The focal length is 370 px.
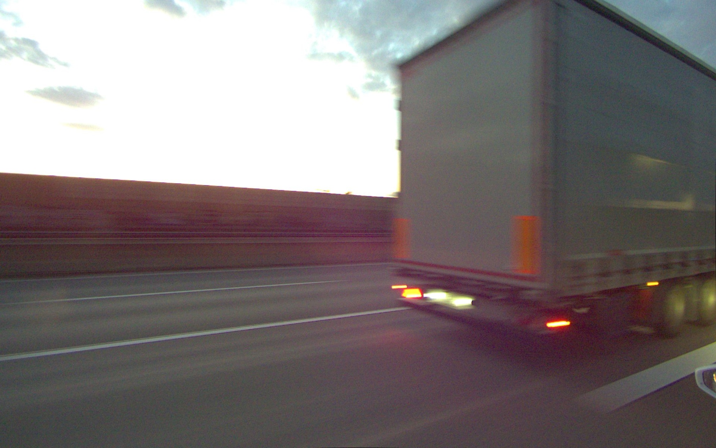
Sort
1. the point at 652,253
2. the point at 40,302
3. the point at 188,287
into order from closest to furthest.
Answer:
the point at 652,253 → the point at 40,302 → the point at 188,287

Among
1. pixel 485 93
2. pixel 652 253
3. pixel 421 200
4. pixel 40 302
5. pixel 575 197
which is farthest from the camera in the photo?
pixel 40 302

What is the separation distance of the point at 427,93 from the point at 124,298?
7.49 metres

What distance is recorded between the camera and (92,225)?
2887 centimetres

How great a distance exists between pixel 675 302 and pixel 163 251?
12729mm

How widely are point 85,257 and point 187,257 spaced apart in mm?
2724

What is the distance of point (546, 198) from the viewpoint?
355 centimetres

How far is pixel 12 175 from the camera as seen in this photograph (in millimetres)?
26454

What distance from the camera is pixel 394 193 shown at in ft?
10.3

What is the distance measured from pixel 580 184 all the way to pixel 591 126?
640mm

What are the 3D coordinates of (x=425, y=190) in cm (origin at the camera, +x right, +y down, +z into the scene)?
(51, -27, 287)

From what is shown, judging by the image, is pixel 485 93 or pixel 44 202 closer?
pixel 485 93

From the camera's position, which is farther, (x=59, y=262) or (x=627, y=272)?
(x=59, y=262)

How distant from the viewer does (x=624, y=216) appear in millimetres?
4343

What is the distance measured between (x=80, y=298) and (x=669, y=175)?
34.0ft

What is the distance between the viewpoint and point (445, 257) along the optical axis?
9.56 feet

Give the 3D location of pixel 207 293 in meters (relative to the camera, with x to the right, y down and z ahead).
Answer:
(-3.40, 1.43, 8.18)

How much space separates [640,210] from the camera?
15.0 ft

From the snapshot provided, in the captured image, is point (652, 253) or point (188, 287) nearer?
point (652, 253)

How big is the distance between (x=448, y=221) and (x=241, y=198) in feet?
112

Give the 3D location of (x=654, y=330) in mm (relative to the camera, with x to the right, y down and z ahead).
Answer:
(4036, 1368, 5047)

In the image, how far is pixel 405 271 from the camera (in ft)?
9.78

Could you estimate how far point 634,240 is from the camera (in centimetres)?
451
